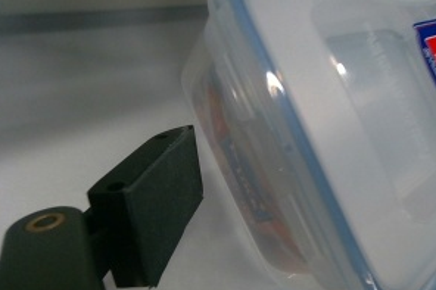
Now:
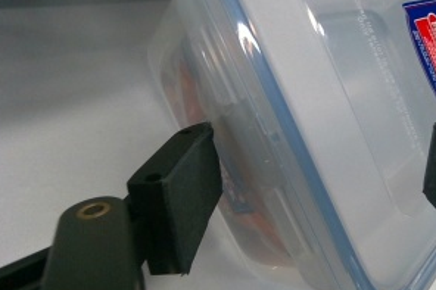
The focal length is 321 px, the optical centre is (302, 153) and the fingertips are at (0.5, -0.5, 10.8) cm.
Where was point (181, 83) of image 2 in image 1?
[210, 102]
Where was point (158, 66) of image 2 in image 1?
[190, 89]
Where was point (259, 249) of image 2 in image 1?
[279, 255]
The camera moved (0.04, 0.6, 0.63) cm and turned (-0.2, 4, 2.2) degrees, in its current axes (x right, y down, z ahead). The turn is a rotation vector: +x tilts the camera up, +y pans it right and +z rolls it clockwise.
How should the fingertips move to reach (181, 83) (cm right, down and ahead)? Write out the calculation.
Match in image 1: (210, 102)
Lens distortion: small
Corrected for the turn = (210, 102) rotated by (0.2, -4, -2.2) degrees = (183, 104)
Shift in y = 104 - 83 = 21 px
Pixels from centre = 104 - 153 = -49 px
Depth = (focal length * move down - pixels from centre * move ahead) / shift = (321 * 0.6 - (-49) * 0.63) / 21 = (192.6 - (-30.87)) / 21 = 223.47 / 21 = 10.6 cm
Right of the camera = (x - centre x) * depth / focal length = (181 - 302) * 10.6 / 321 = -4.0 cm
Down from the camera = (y - centre y) * depth / focal length = (83 - 153) * 10.6 / 321 = -2.3 cm
From the fingertips = (right, down, depth) - fingertips = (-4.0, -2.3, 10.6) - (0.5, -0.5, 10.8) = (-4.5, -1.8, -0.2) cm
Between the fingers? no
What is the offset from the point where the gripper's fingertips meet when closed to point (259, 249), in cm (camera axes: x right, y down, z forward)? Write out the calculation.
Match in image 1: (279, 255)
Lens distortion: small, but there's too little parallax to triangulate reliably
Depth by eye: about 12.5 cm
Right of the camera = (x - centre x) * depth / focal length = (259 - 302) * 12.5 / 321 = -1.7 cm
Down from the camera = (y - centre y) * depth / focal length = (249 - 153) * 12.5 / 321 = 3.7 cm
From the fingertips = (right, down, depth) - fingertips = (-1.7, 3.7, 12.5) - (0.5, -0.5, 10.8) = (-2.2, 4.2, 1.7) cm
Between the fingers? no
